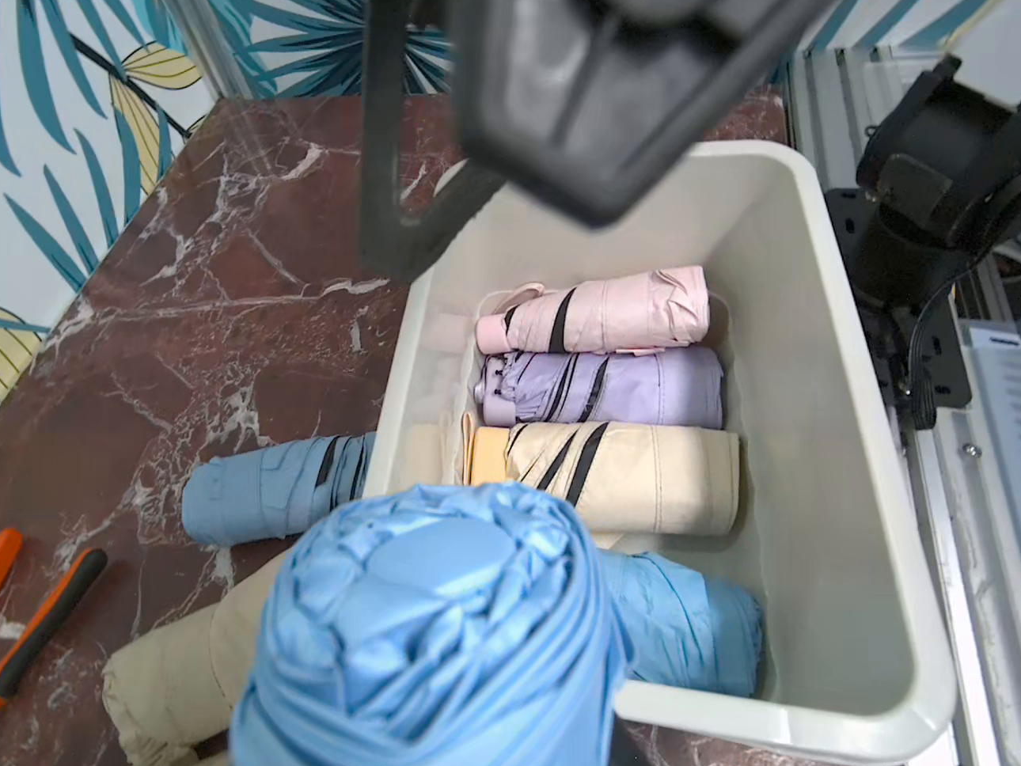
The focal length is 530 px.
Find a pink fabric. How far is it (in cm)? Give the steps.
Position in the image: (635, 313)
Opposite edges: (476, 330), (708, 304)
Span in pixels = √((708 - 476)² + (330 - 304)²) = 233 px
Actual span ≈ 15.5 cm
Depth = focal length · actual span / span in pixels = 530 · 15.5 / 233 = 35.3 cm
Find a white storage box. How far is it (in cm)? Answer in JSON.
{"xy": [820, 547], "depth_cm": 23.9}
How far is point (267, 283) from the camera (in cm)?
54.2
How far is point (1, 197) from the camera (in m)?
0.537
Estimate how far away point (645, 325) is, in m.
0.350
